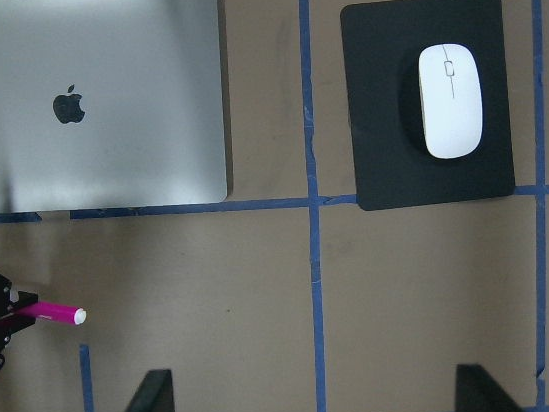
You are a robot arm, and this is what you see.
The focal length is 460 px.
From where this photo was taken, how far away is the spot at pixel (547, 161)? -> The depth is 475 mm.
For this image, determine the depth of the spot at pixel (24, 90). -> It's 453 mm away.
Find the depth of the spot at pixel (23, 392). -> Maybe 479 mm.
